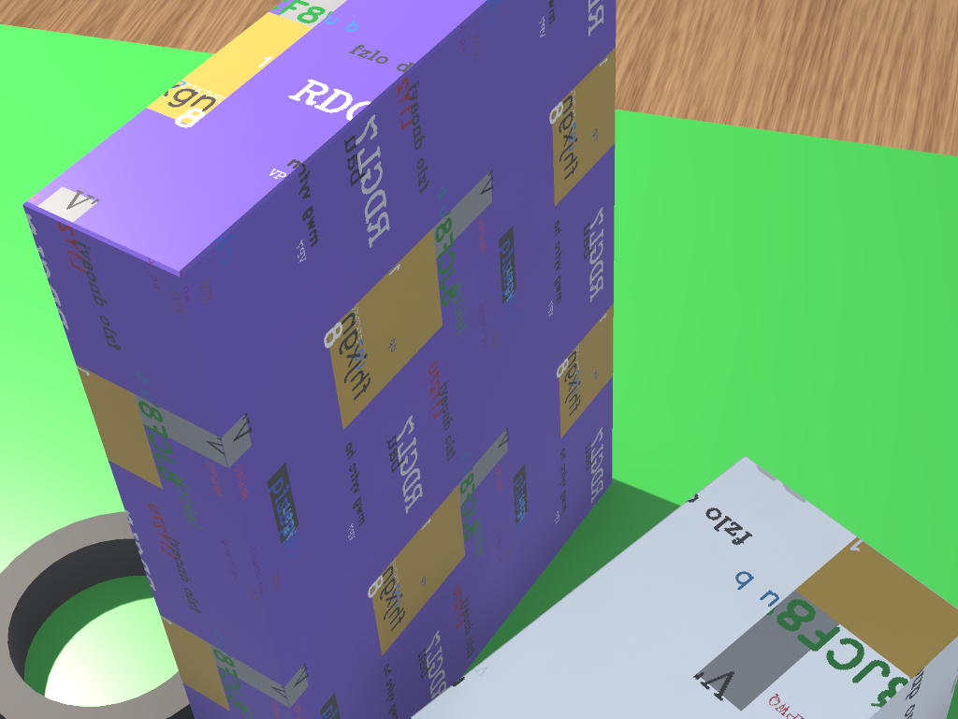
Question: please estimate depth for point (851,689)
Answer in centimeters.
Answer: It's 51.6cm away.

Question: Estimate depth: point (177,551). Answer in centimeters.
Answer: Close to 46.3cm.

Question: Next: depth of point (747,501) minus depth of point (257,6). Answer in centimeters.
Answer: -159.5cm, approximately.

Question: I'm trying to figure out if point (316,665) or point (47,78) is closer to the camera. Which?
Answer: Point (316,665) is the nearer one.

